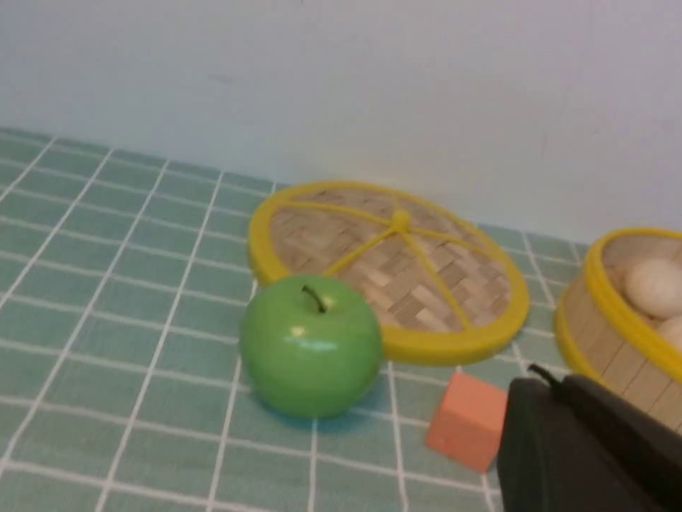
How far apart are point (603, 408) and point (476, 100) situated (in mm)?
481

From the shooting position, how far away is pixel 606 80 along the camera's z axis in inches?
21.48

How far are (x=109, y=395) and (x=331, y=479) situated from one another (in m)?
0.12

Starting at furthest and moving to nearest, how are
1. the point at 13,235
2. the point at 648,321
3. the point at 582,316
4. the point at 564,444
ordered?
the point at 648,321, the point at 582,316, the point at 13,235, the point at 564,444

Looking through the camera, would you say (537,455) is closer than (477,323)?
Yes

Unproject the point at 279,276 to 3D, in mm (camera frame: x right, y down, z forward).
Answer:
(-42, 14, 435)

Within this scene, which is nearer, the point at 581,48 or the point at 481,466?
the point at 481,466

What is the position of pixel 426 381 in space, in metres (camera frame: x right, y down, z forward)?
(0.055, 0.080, 0.414)

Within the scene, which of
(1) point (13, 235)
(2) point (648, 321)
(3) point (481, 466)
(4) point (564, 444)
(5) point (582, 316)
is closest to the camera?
(4) point (564, 444)

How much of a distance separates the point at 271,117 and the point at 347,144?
0.07 metres

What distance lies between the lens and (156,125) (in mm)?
551

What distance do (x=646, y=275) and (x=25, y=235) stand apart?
0.45m

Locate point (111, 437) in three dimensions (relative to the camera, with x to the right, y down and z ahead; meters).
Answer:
(-0.114, 0.090, 0.313)

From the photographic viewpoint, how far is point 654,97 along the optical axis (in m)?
0.56

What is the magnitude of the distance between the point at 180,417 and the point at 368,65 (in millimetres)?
328

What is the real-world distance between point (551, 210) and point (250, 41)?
31.8 cm

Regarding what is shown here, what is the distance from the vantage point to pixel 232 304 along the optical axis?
1.398 ft

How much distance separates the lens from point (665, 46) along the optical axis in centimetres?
53.1

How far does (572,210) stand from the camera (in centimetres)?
62.0

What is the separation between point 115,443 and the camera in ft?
1.02

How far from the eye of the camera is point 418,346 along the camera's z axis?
416mm

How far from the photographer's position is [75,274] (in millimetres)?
409

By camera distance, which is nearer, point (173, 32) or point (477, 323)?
point (477, 323)
